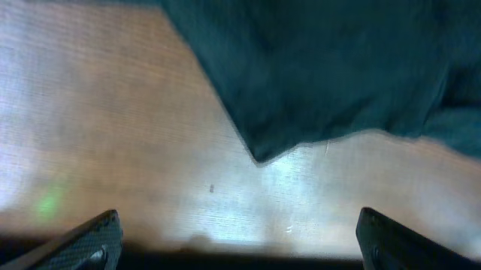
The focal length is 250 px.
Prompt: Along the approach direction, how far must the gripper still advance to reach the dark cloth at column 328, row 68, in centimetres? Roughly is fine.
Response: Depth-wise, along the approach, the dark cloth at column 328, row 68 lies in front of the fingers by 5 cm.

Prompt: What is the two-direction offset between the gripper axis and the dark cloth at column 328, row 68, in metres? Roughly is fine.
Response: The in-plane displacement from the gripper axis to the dark cloth at column 328, row 68 amounts to 0.04 m to the right and 0.05 m up.

